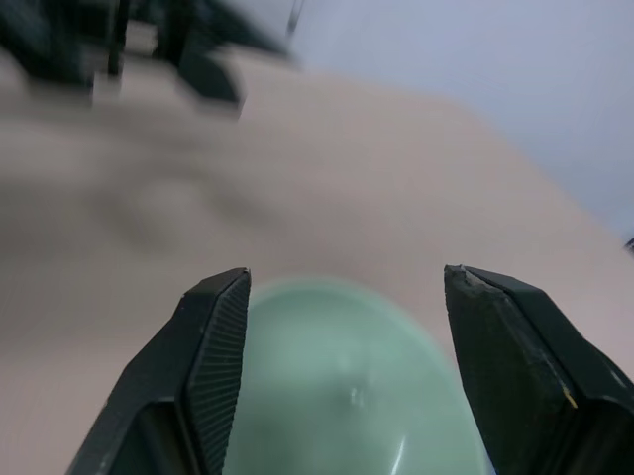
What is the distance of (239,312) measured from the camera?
8.8cm

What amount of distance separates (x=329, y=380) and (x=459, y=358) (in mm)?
146

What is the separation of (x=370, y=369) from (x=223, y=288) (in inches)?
6.97

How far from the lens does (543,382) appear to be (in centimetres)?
5.9

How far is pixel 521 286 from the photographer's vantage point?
3.03 inches

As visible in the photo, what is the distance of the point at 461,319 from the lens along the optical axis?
0.301 feet

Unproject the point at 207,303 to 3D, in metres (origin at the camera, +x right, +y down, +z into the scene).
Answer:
(-0.020, 0.013, 0.075)

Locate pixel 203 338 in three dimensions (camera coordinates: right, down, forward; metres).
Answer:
(-0.018, 0.017, 0.067)

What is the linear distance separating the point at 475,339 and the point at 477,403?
13 mm

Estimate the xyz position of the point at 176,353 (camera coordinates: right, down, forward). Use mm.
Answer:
(-22, 19, 63)

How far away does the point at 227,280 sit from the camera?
0.086 metres

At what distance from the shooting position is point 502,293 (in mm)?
75

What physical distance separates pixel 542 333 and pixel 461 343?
0.029m

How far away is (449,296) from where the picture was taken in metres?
0.101

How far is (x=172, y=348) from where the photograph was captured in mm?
64

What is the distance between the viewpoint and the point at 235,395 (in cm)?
8.0
